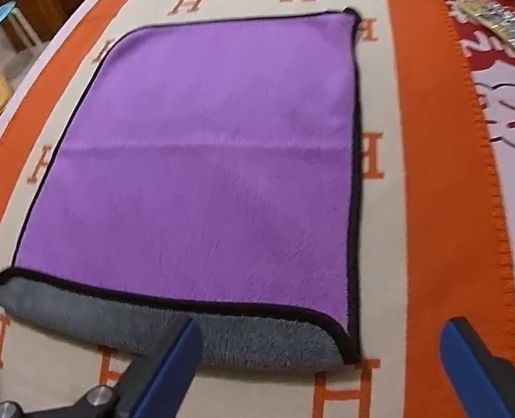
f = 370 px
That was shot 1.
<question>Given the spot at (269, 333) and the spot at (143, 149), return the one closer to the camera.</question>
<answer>In the depth comparison of the spot at (269, 333) and the spot at (143, 149), the closer one is the spot at (269, 333).</answer>
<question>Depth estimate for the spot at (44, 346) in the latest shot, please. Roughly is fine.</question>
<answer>Looking through the camera, the spot at (44, 346) in the latest shot is about 24 centimeters away.</answer>
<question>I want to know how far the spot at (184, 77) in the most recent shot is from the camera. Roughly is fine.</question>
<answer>The depth of the spot at (184, 77) in the most recent shot is 34 centimeters.</answer>
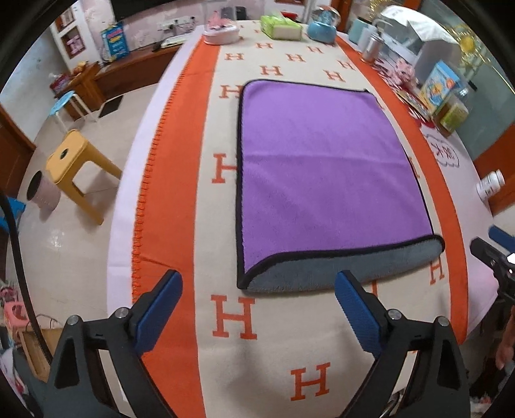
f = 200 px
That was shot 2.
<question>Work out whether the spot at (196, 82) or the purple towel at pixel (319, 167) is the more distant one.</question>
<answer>Of the two, the spot at (196, 82) and the purple towel at pixel (319, 167), the farther is the spot at (196, 82).</answer>
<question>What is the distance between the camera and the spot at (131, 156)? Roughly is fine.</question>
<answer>The depth of the spot at (131, 156) is 25 centimeters.</answer>
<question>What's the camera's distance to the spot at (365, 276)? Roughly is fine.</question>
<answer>From the lens, the spot at (365, 276) is about 18 centimeters away.</answer>
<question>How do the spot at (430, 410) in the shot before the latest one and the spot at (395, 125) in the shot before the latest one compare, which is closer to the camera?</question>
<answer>Of the spot at (430, 410) in the shot before the latest one and the spot at (395, 125) in the shot before the latest one, the one in front from the camera's view is the spot at (430, 410) in the shot before the latest one.</answer>
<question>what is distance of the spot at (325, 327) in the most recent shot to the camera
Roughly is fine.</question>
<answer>The depth of the spot at (325, 327) in the most recent shot is 18 centimeters.</answer>
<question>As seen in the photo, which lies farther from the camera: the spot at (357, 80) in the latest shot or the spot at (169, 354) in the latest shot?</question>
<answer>Between the spot at (169, 354) in the latest shot and the spot at (357, 80) in the latest shot, the one that lies farther from the camera is the spot at (357, 80) in the latest shot.</answer>
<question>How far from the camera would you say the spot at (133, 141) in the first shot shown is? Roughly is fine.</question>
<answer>Seen from the camera, the spot at (133, 141) in the first shot shown lies at a depth of 31 centimeters.</answer>
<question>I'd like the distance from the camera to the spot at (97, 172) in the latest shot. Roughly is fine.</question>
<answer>In camera coordinates, the spot at (97, 172) in the latest shot has a depth of 109 centimeters.</answer>
